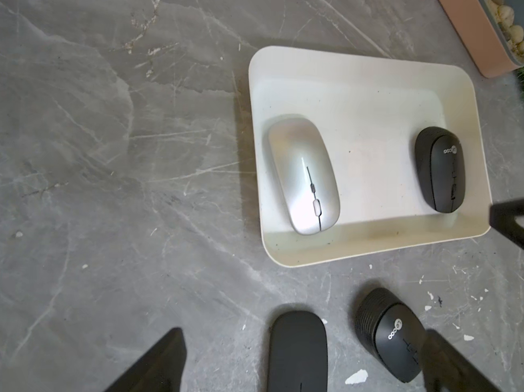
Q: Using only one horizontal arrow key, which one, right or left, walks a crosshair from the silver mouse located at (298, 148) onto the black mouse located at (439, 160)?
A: Right.
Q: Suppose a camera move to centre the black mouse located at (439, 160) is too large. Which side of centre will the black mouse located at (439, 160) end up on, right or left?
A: Left.
